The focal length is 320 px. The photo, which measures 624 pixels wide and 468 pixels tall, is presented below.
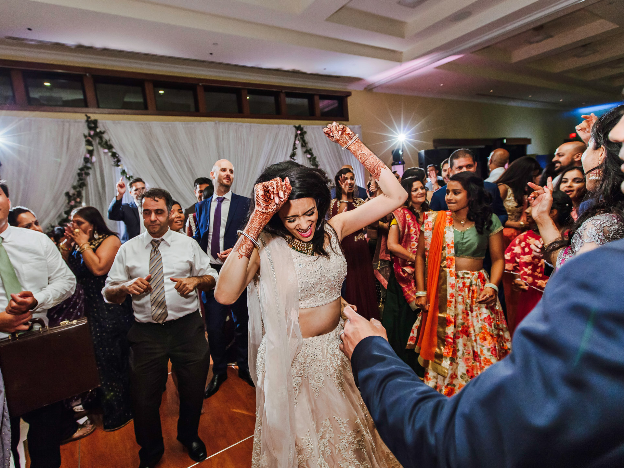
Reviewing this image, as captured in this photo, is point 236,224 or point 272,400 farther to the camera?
point 236,224

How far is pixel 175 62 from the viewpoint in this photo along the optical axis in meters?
4.91

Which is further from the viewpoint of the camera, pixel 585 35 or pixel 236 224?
pixel 585 35

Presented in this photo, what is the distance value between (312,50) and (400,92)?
3.33 m

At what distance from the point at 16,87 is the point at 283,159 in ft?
12.4

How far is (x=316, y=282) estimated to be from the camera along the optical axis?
141cm

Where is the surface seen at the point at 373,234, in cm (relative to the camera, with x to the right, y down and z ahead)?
(63, 1, 329)

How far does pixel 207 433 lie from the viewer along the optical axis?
2172 mm

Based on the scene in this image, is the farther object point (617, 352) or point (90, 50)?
point (90, 50)

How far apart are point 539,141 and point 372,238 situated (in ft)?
34.0

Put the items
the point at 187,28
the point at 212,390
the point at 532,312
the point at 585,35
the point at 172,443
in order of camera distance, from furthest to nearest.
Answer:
the point at 585,35 > the point at 187,28 > the point at 212,390 > the point at 172,443 > the point at 532,312

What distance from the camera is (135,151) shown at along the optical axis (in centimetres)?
472

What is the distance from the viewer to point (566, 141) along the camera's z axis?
1104cm

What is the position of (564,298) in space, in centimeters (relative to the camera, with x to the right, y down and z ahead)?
(28, 7, 35)

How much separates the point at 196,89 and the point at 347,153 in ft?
10.3

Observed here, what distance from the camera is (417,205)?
322 centimetres

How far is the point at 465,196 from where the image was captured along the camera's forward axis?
7.22 ft

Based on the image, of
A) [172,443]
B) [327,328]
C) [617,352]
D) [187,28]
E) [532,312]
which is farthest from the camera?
[187,28]

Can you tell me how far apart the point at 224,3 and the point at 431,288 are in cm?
378

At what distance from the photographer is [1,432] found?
1.35 metres

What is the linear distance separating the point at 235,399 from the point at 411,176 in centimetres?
253

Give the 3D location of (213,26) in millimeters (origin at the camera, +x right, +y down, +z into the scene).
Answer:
(-1200, -2543, 3975)

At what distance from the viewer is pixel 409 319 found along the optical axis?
2.67 metres
